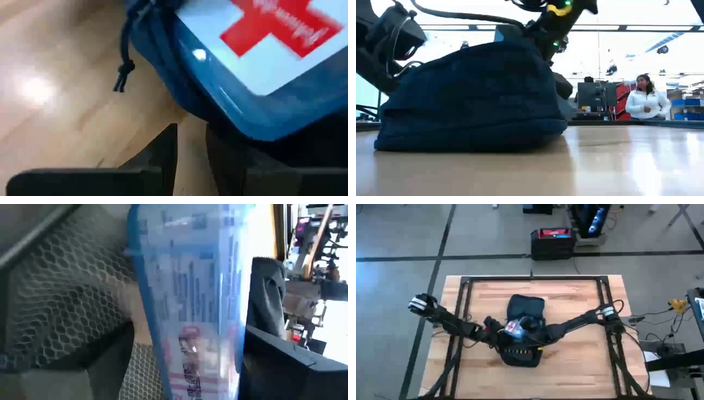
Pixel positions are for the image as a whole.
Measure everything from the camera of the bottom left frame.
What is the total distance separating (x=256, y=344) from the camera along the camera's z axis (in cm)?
8.5

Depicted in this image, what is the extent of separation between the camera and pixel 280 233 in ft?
1.478

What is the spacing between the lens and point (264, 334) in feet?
0.291

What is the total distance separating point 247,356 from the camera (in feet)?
0.305

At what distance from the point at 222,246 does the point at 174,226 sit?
0.018m

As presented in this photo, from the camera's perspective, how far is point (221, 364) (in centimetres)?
8.3

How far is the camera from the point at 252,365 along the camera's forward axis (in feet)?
0.295

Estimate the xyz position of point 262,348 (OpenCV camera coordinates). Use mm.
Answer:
(41, 21, 81)

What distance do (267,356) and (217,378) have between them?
2.6 centimetres

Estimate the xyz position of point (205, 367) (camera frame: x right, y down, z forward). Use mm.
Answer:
(15, 31, 85)

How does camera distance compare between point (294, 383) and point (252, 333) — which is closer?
point (294, 383)

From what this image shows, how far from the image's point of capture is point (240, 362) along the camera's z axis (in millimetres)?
84

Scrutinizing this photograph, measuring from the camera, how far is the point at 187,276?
0.068 meters

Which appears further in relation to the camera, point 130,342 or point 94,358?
point 130,342

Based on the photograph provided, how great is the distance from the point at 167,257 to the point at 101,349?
0.044 meters

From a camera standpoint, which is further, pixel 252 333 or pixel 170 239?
pixel 252 333
